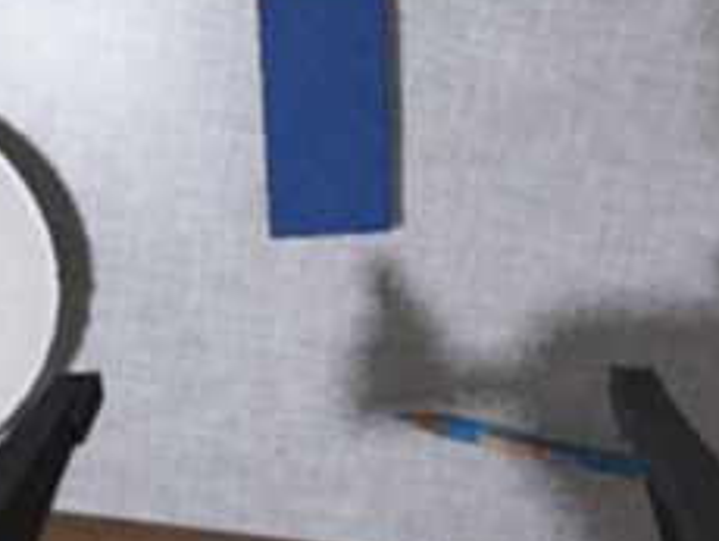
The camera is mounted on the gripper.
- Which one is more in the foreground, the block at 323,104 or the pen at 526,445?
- the block
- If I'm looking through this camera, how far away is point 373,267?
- 42.3 centimeters
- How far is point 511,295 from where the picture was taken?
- 43.2 centimeters
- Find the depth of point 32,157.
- 39.7 centimeters
